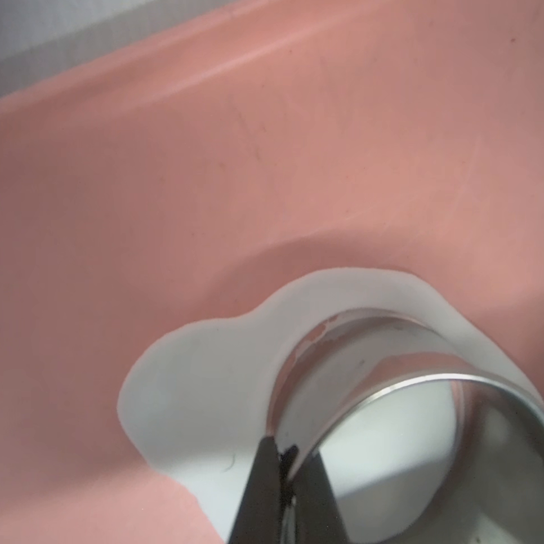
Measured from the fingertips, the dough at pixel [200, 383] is 24mm away.
